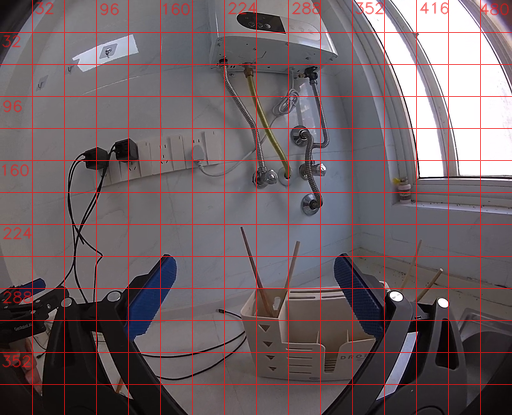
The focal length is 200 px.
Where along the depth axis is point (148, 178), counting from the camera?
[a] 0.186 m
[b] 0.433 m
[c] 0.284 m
b

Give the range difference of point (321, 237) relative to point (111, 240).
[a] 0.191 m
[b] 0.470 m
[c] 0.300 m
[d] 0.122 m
a

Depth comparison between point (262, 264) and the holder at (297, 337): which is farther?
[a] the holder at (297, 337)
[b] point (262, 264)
b

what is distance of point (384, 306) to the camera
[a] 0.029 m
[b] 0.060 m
b

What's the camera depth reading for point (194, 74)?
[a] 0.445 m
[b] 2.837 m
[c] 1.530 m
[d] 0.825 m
a

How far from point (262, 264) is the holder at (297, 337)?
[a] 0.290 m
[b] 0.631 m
a

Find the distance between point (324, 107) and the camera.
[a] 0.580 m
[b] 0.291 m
a

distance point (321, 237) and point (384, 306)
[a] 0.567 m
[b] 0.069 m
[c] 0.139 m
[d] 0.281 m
a

